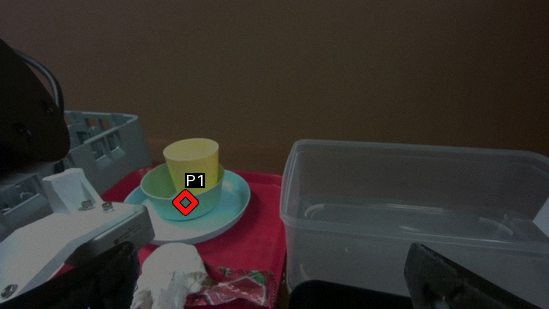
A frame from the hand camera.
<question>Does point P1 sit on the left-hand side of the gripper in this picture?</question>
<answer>Yes.</answer>
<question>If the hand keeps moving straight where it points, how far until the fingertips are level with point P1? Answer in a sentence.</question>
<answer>The axial distance from the jaws to point P1 is 22.6 cm.</answer>
